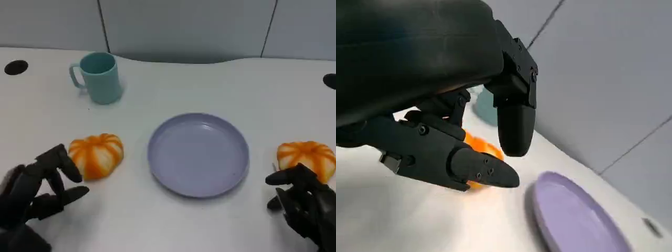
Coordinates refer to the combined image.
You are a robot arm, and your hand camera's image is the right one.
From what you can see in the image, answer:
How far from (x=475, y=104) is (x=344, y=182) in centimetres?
26.9

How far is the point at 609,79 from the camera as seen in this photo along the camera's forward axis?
0.501m

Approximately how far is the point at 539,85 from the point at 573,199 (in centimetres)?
30.3

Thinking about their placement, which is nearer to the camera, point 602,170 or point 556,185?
point 556,185

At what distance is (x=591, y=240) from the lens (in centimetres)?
29.6

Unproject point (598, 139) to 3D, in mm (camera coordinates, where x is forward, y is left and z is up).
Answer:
(554, -245, -34)

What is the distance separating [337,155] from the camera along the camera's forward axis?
0.181m

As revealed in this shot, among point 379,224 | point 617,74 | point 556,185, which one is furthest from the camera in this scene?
point 617,74

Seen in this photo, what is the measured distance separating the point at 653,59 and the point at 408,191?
21.71 inches

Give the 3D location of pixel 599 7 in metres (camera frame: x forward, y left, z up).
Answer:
(0.462, -0.210, 0.270)

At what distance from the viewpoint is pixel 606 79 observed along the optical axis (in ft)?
1.650

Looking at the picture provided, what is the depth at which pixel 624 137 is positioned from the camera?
538 mm

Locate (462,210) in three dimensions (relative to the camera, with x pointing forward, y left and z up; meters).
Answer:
(0.215, 0.046, -0.088)

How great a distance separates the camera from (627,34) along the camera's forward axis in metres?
0.464

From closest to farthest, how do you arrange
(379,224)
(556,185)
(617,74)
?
(379,224) < (556,185) < (617,74)

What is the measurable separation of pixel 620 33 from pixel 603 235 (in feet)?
1.397

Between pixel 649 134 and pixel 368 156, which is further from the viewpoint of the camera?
pixel 649 134

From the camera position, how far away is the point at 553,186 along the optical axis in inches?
13.53

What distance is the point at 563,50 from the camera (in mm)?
503

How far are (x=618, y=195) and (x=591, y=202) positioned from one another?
225 millimetres

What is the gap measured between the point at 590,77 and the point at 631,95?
10.9 cm

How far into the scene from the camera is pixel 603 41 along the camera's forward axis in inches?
18.86

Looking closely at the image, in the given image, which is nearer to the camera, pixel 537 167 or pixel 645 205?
pixel 537 167
